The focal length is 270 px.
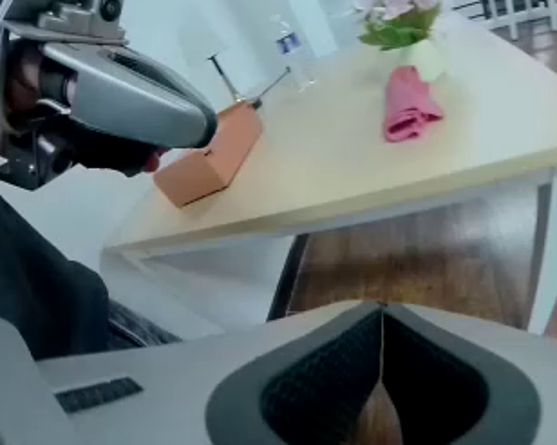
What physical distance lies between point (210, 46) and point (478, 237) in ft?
4.351

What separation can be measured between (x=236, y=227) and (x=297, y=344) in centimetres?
38.8

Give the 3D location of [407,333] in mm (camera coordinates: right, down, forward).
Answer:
(42, 41, 88)

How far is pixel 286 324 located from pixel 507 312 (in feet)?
3.226

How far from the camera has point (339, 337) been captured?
88 mm

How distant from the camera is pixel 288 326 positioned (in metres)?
0.098

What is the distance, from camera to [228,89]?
102.7 cm

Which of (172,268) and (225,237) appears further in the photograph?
(172,268)

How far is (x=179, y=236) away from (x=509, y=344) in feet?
1.832

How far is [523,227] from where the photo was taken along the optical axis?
0.793 meters

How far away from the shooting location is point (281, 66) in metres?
1.276

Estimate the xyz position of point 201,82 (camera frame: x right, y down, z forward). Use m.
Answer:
(-0.306, -0.488, 0.960)

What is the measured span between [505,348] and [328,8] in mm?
1699

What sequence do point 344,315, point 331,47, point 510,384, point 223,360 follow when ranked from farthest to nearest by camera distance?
point 331,47, point 344,315, point 223,360, point 510,384

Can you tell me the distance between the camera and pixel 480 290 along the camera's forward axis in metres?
0.800

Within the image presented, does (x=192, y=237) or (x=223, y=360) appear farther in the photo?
(x=192, y=237)

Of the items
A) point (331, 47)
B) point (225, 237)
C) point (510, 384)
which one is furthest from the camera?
point (331, 47)

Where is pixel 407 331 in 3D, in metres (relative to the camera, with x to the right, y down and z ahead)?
(0.042, 0.041, 0.088)

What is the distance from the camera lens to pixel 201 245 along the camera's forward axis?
1.761 feet

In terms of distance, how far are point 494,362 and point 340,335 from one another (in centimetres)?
4.8

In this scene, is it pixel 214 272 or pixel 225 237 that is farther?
pixel 214 272

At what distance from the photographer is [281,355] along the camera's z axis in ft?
0.260

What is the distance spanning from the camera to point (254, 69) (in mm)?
1145
